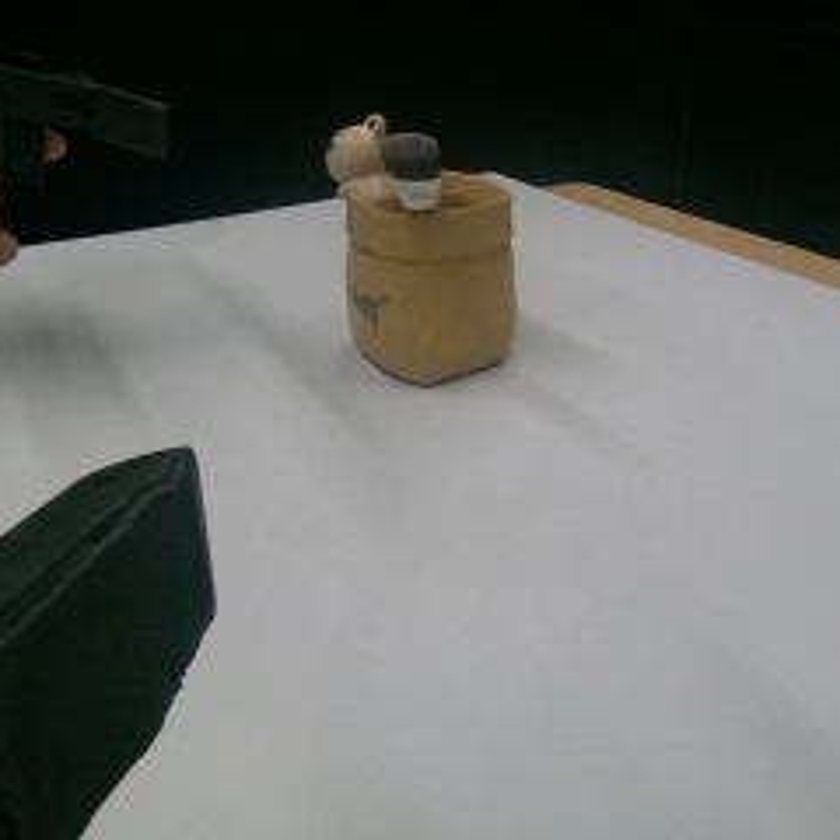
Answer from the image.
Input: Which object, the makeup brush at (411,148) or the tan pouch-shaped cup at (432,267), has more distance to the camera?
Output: The tan pouch-shaped cup
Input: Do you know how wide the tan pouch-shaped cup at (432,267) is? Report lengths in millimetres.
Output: About 73 mm
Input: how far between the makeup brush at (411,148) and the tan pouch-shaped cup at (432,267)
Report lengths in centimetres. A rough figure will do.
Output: About 6 cm
